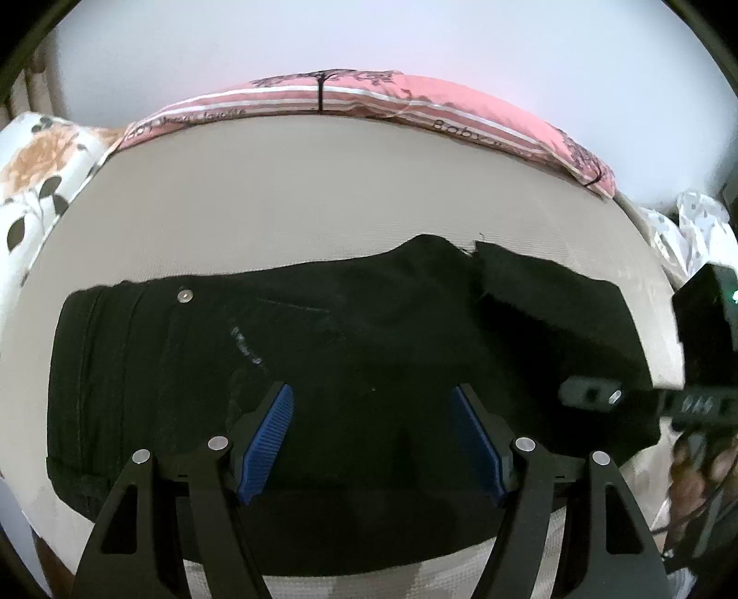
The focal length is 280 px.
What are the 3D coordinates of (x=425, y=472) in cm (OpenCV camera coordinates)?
(3.3, 9.5, 14.5)

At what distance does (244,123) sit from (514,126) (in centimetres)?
44.3

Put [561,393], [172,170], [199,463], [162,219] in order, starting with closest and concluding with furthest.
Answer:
1. [199,463]
2. [561,393]
3. [162,219]
4. [172,170]

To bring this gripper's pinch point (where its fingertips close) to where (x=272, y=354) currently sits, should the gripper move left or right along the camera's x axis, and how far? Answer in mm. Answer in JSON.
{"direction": "left", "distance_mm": 56}

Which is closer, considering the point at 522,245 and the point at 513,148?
the point at 522,245

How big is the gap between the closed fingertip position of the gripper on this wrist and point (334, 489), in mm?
69

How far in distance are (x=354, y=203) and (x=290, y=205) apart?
64mm

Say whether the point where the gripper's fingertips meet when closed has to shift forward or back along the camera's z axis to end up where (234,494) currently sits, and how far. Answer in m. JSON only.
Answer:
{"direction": "back", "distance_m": 0.071}

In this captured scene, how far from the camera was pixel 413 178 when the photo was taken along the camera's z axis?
313 mm

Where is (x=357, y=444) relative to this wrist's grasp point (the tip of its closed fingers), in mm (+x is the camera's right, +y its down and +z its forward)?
(-6, 38, 11)

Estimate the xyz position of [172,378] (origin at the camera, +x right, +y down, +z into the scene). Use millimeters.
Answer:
(-118, 40, 137)

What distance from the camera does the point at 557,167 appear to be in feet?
1.42

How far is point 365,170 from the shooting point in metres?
0.30

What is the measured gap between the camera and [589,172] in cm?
40.8

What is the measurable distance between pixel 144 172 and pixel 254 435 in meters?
0.41

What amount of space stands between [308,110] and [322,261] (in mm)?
323

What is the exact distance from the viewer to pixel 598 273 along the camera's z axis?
0.30 m

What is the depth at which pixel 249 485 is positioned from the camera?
0.07m

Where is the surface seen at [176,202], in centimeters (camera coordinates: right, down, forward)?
(-21.0, -11.8, 24.0)

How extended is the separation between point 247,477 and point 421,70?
0.68m

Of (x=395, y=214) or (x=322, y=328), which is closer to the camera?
(x=322, y=328)

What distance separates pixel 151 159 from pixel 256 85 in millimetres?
199

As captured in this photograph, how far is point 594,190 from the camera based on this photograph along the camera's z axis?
17.67 inches

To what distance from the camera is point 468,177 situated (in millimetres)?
343

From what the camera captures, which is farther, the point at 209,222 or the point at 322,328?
the point at 209,222

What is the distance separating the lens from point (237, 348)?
0.15m

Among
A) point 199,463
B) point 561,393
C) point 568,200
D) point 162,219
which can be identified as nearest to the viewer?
point 199,463
